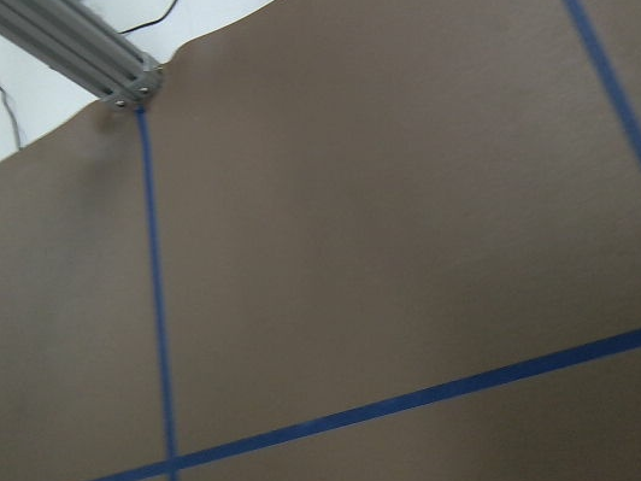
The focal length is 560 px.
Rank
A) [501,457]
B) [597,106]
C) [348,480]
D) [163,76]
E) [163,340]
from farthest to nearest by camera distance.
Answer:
[163,76] > [163,340] > [597,106] > [348,480] > [501,457]

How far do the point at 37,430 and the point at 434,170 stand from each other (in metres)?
0.373

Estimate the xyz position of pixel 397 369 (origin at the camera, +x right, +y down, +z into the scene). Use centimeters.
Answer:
(5.1, 8.6, 37.2)

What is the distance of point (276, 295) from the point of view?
0.416 m

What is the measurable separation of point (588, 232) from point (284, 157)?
0.229m

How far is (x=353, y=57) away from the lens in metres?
0.460

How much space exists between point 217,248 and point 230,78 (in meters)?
0.159

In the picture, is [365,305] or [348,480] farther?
[365,305]

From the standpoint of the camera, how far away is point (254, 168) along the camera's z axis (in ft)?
1.498

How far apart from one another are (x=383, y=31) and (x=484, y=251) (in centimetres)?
20.5

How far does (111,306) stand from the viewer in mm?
459

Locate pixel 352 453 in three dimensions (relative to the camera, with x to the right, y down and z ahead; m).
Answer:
(0.021, 0.139, 0.364)

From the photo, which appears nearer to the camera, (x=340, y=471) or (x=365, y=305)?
(x=340, y=471)

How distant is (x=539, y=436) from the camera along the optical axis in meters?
0.334

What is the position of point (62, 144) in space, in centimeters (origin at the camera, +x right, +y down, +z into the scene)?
(-25.2, -9.4, 53.6)

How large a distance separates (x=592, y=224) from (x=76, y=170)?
438 millimetres

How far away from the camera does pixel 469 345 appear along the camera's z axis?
36.2 cm

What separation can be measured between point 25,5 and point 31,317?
25.8 centimetres

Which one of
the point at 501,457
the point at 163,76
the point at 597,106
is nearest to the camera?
the point at 501,457

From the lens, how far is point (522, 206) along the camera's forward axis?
0.379m

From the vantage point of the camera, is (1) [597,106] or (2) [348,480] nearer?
(2) [348,480]

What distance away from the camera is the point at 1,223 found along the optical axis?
0.528m

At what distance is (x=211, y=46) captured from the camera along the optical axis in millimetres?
513
